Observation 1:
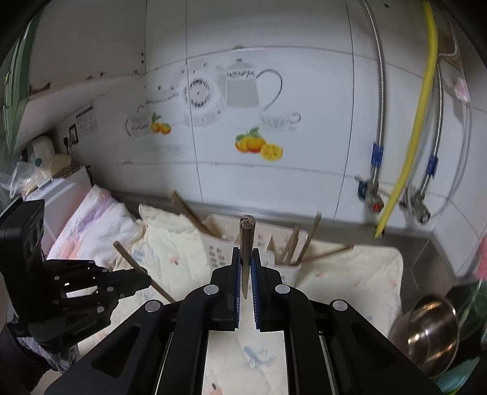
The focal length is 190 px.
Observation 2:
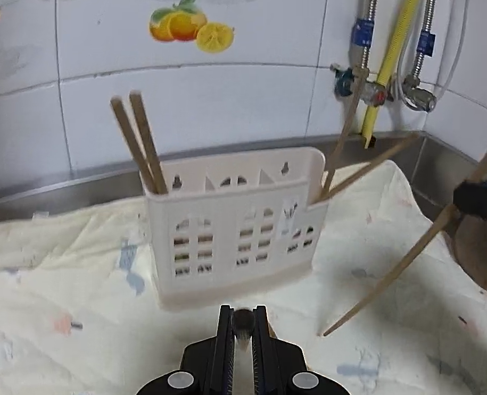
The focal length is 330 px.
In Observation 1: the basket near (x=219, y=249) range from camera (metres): 0.341
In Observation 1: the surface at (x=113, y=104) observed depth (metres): 0.397
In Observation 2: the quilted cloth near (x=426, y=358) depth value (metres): 0.290
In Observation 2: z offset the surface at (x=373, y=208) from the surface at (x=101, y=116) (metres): 0.201
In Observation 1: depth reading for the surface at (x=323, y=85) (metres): 0.263
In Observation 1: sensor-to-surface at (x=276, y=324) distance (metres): 0.066
